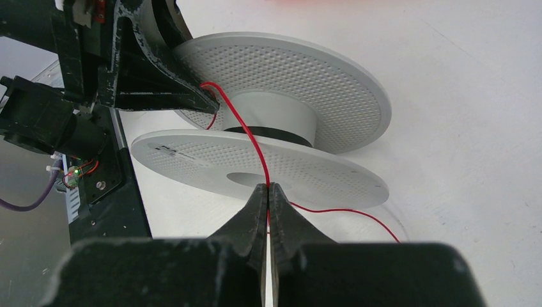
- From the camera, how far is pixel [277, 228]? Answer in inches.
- Roughly 3.3 inches.
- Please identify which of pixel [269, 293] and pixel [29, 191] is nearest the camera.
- Pixel [269, 293].
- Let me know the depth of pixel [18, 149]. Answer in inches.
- Roughly 21.4 inches.
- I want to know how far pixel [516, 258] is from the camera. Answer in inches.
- Roughly 9.0 inches.
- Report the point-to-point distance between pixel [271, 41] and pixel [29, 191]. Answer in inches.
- Roughly 21.9 inches.
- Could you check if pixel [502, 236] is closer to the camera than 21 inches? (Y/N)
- Y.
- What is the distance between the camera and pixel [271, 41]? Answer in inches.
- Roughly 6.1 inches.
